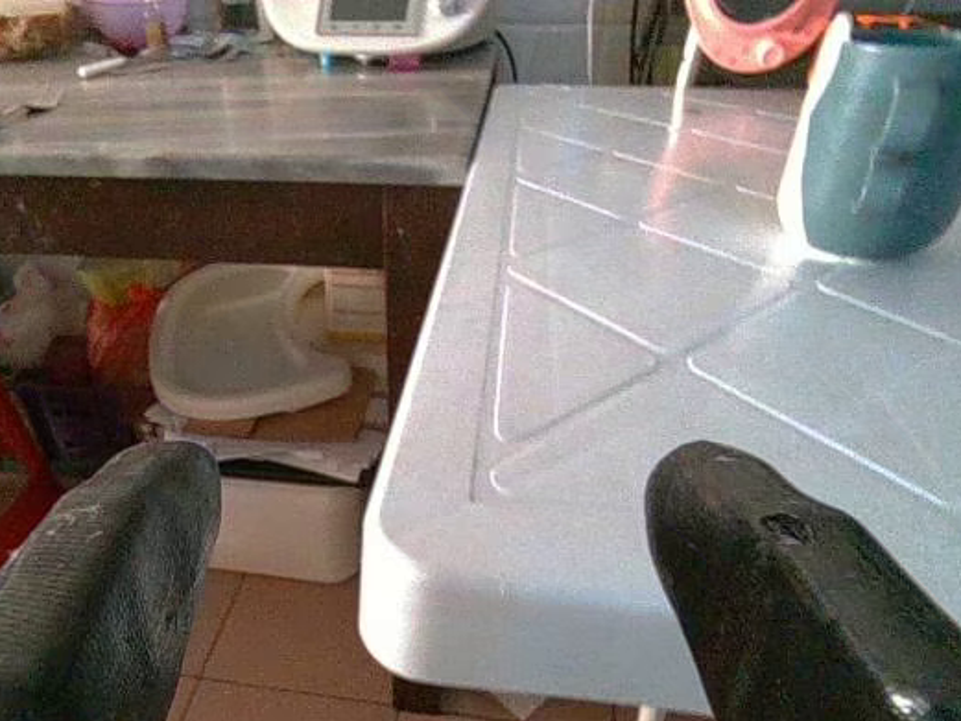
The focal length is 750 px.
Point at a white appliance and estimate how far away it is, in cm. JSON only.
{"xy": [364, 28], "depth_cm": 83.4}
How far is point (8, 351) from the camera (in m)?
1.251
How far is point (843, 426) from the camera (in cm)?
23.4
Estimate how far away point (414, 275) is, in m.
0.599
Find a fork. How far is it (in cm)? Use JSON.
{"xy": [52, 100], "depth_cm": 74.7}
